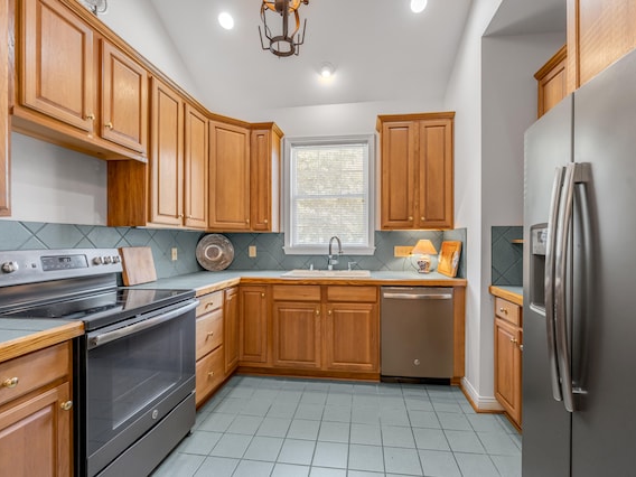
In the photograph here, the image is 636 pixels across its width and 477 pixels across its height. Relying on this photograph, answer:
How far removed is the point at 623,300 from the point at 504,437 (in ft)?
5.54

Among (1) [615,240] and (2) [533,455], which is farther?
(2) [533,455]

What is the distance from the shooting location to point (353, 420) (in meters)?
2.17

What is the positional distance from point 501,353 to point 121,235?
2.80m

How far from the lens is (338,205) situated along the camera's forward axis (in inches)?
139

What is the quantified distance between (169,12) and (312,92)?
143cm

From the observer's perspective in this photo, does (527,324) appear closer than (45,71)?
Yes

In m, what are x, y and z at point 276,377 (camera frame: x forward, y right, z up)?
(2.87, -0.37, -1.25)

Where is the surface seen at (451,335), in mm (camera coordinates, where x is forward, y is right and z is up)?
(2609, 1121, -808)

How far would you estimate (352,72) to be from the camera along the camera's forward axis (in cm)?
319

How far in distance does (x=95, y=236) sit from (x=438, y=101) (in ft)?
10.7

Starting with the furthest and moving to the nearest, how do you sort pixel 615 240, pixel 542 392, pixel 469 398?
pixel 469 398, pixel 542 392, pixel 615 240

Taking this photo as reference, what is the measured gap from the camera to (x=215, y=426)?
2125 mm

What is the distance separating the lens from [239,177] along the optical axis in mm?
3141

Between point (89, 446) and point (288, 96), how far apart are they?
3244mm

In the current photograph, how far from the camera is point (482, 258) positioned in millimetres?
2262

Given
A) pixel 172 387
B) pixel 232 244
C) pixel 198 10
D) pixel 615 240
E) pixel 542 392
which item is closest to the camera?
pixel 615 240

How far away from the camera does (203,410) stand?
7.63 feet

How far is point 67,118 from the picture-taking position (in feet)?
5.32

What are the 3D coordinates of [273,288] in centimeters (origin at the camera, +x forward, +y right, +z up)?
(284, -39, -44)

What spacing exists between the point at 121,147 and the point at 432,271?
2.79 m

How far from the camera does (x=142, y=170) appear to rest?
86.5 inches

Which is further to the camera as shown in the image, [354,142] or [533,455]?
[354,142]
